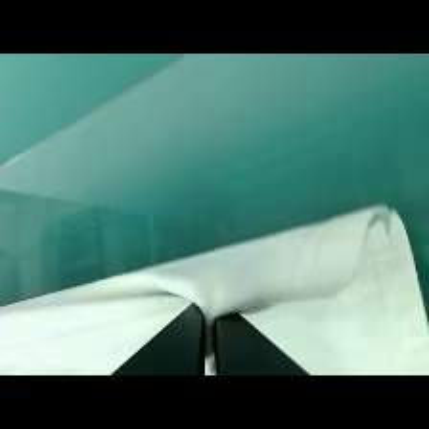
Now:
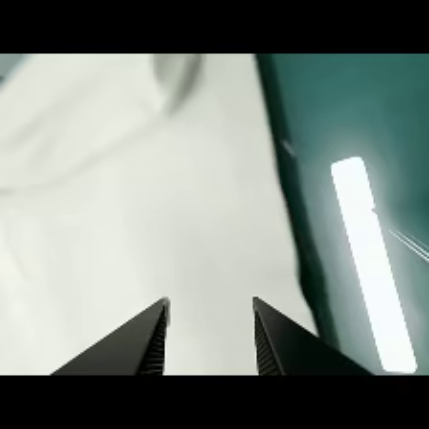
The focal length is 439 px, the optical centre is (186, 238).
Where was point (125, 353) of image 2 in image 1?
on the gripper
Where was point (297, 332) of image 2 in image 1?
on the gripper
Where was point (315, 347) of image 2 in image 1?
on the gripper
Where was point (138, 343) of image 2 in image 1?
on the gripper
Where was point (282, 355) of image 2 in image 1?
on the gripper
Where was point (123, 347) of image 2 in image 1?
on the gripper
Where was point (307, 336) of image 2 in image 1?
on the gripper
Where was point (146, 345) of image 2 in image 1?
on the gripper
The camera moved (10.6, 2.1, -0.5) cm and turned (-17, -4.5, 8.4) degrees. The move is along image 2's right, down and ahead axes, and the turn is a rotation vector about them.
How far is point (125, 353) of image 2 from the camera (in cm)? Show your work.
Match in image 1: it moves with the camera, so can't triangulate
Estimated depth ≈ 12.0 cm
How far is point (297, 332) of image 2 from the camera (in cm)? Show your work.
Match in image 1: it moves with the camera, so can't triangulate
Estimated depth ≈ 12.9 cm
